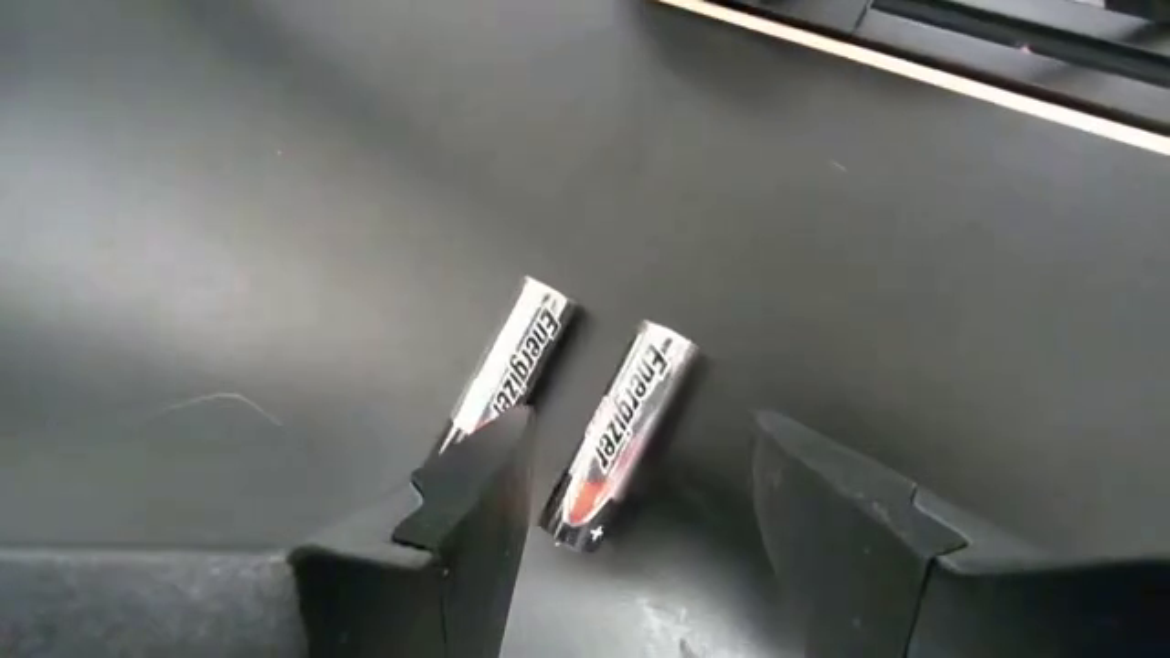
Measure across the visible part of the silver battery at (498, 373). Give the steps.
Physical size ≈ 1.3 cm
Endpoints: (480, 363), (531, 391)
Size in pixels = √((531 - 480)² + (391 - 363)²) = 58 px
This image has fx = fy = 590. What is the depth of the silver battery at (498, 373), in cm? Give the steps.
Distance from the camera = focal length × physical size / size in pixels = 590 × 1.3 / 58 = 13.2 cm
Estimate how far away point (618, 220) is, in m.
0.131
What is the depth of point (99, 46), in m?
0.182
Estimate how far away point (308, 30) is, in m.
0.161
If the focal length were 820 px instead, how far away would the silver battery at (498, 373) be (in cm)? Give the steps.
Distance from the camera = focal length × physical size / size in pixels = 820 × 1.3 / 58 = 18.4 cm
